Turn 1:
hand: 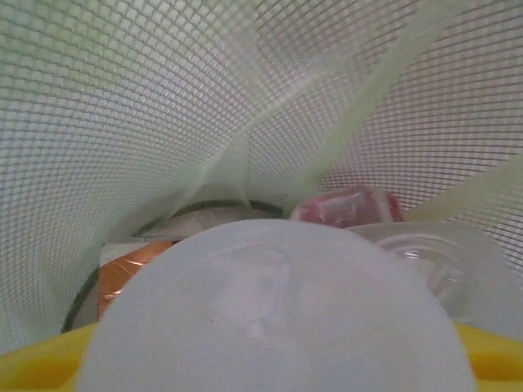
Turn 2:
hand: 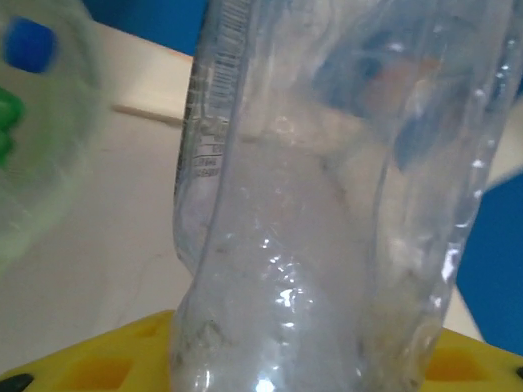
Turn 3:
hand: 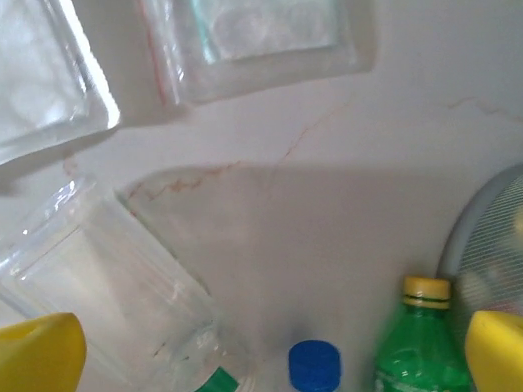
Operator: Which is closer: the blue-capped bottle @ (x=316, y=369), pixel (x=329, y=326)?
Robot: The blue-capped bottle @ (x=316, y=369)
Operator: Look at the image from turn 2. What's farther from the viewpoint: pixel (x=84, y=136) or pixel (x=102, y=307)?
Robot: Pixel (x=102, y=307)
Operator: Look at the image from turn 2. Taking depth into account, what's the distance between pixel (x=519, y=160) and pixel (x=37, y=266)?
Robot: 0.76 meters
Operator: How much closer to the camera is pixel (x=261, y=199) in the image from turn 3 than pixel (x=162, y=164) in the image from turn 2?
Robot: 0.37 meters
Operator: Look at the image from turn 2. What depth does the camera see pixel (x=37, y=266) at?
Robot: 0.43 meters
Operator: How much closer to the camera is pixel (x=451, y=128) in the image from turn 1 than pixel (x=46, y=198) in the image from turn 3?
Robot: 0.06 meters
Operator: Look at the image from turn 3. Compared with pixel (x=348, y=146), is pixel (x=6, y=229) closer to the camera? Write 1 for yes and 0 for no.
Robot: 1
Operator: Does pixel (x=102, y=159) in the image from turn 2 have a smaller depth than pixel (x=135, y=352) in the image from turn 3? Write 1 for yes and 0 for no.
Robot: 0
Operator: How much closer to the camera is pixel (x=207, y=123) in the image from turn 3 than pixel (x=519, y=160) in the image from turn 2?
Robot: 0.45 meters
